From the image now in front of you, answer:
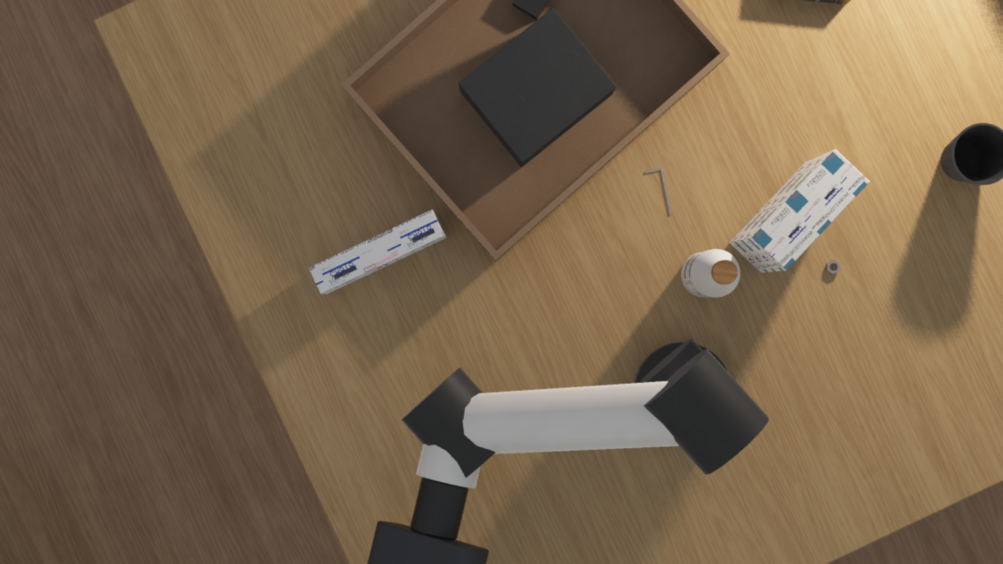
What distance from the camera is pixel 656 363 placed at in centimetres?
239.2

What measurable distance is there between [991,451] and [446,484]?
0.746 metres

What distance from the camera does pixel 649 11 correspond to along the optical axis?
2.428 metres

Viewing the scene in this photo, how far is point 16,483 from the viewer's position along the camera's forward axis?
3.137 meters

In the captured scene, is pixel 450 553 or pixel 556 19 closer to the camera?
pixel 450 553

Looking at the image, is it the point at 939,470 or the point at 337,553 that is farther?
the point at 337,553

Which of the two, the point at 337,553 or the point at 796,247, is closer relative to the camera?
the point at 796,247

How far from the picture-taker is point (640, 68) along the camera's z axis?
2427mm

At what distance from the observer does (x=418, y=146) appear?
2.426m

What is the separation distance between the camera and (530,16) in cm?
242.8

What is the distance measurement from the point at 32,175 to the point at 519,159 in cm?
115.6

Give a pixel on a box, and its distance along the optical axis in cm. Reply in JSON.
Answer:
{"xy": [377, 252], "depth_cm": 234.1}

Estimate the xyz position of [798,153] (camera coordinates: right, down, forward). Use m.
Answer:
(0.393, -0.170, 2.429)

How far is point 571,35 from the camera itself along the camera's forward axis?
2333mm

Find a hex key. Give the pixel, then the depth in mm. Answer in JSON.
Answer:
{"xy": [664, 186], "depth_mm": 2426}

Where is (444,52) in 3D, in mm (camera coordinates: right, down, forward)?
(-75, -304, 2427)

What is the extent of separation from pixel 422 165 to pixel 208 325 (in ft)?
2.780

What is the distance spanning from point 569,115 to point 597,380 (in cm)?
35.6

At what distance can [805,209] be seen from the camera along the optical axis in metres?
2.210
